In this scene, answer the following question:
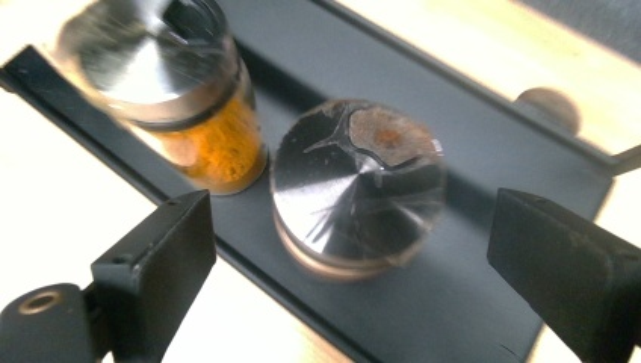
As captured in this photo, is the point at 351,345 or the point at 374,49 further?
the point at 374,49

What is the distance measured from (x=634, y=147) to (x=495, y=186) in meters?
0.110

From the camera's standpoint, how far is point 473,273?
0.228 meters

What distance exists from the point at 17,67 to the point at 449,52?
369mm

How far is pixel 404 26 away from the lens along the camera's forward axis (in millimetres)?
297

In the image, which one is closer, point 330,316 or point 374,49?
point 330,316

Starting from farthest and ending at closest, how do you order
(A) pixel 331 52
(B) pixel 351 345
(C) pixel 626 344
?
1. (A) pixel 331 52
2. (B) pixel 351 345
3. (C) pixel 626 344

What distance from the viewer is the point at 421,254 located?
0.231m

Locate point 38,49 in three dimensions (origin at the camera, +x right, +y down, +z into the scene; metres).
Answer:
(-0.242, -0.114, 0.281)

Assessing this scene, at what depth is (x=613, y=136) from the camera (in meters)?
0.266

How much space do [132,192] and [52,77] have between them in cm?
12.7

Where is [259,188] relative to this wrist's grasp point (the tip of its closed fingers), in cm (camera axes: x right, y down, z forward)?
(-5.4, -0.1, 13.2)

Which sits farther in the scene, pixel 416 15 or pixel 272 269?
pixel 416 15

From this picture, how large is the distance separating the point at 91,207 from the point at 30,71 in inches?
5.40

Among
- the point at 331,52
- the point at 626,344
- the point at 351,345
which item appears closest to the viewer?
the point at 626,344

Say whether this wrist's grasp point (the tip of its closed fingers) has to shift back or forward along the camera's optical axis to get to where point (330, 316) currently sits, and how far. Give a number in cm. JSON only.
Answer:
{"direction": "forward", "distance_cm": 10.4}

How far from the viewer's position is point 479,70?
284mm

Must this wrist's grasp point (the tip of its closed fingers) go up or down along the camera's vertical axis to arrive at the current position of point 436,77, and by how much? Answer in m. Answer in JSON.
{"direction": "up", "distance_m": 0.094}

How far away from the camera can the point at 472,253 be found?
232 mm

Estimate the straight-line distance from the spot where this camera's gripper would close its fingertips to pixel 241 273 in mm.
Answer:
141

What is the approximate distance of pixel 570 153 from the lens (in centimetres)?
25.7

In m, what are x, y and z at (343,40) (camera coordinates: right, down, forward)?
(0.021, -0.123, 0.286)

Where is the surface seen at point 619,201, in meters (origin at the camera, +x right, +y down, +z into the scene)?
(0.226, 0.016, 0.247)

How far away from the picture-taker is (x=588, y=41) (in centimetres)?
29.7

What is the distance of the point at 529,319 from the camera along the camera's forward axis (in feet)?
0.718

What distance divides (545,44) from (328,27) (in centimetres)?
19.5
